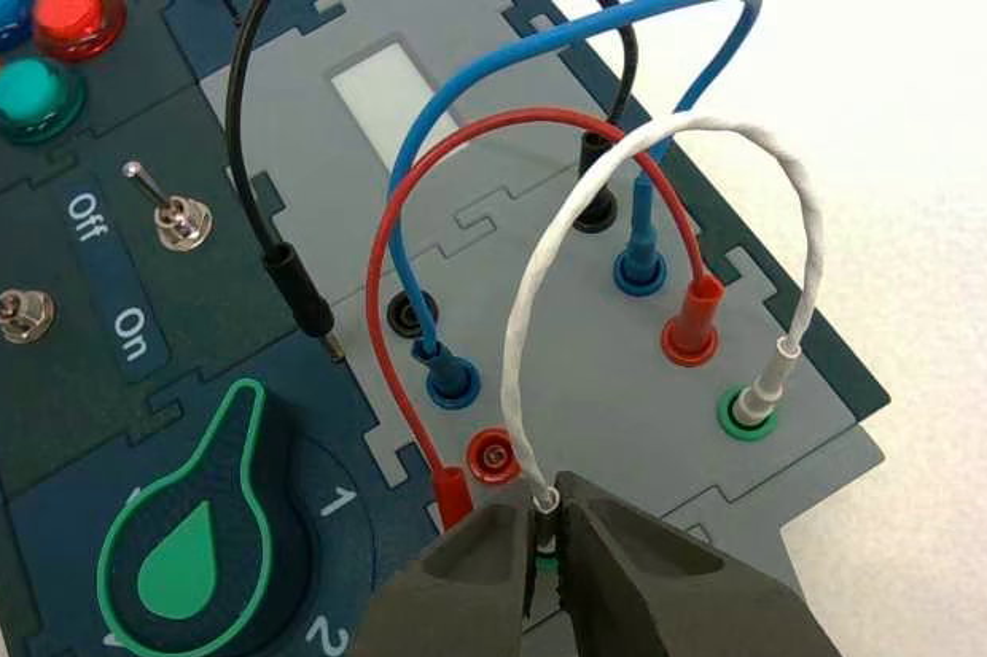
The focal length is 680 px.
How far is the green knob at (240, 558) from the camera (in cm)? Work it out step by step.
True size ≈ 4.2 cm
Edges: (154, 482), (293, 605)
Size in the image = √((293 − 154)² + (605 − 482)²) = 186 px
Depth = focal length × true size ÷ size in the image = 680 × 4.2 ÷ 186 = 15.4 cm
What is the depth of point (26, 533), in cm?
17.5
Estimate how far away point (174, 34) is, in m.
0.220
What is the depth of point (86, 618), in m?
0.166
